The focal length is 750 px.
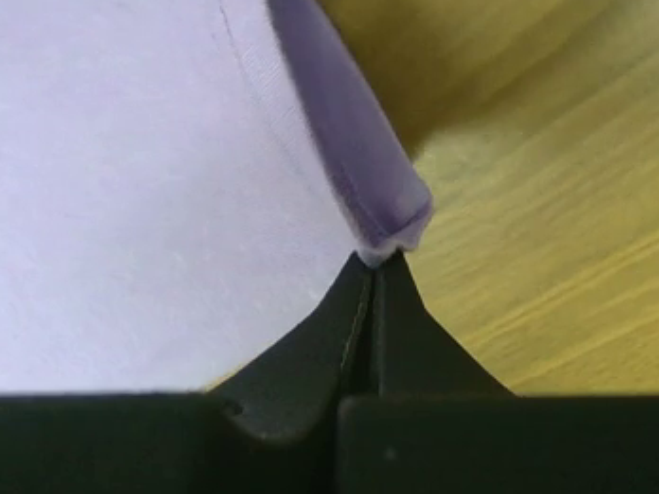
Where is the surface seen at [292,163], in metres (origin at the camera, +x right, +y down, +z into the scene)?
(-0.009, -0.020, 0.181)

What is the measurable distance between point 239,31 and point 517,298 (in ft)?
0.310

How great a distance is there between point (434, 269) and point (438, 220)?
1.5 centimetres

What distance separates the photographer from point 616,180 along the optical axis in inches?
6.48

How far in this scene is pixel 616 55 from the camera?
0.488 ft

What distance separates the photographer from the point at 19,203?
0.688ft

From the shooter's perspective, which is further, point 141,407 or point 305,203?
point 305,203

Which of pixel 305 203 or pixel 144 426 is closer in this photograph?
pixel 144 426

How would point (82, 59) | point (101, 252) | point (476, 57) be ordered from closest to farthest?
point (476, 57) → point (82, 59) → point (101, 252)

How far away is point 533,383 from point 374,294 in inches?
4.01

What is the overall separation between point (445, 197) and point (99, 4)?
9.1 centimetres

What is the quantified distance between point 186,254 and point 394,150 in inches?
2.68

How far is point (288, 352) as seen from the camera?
0.096 meters

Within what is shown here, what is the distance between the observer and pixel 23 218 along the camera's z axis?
8.36 inches

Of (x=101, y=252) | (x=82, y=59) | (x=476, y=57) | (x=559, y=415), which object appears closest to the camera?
(x=559, y=415)

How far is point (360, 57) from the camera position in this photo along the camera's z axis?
16.3cm

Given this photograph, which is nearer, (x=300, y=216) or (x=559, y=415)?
(x=559, y=415)

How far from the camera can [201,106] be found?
7.03 inches

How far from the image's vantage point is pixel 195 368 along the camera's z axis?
0.230 m

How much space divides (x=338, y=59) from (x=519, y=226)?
2.32 inches

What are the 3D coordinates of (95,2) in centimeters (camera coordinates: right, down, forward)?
(-5.3, -5.5, 17.0)

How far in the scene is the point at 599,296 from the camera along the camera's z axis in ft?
0.601

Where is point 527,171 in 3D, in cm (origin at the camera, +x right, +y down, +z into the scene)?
(4.6, -1.7, 16.9)
